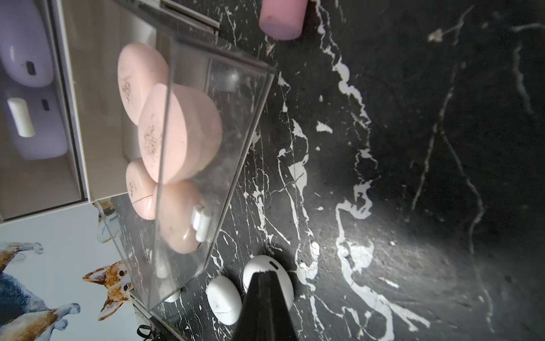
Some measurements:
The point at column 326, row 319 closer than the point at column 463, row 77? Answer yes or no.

no

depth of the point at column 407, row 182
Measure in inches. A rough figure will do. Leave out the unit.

4

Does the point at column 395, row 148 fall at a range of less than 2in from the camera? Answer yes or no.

no

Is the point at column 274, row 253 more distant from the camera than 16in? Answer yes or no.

no

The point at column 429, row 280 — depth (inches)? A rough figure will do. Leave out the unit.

4

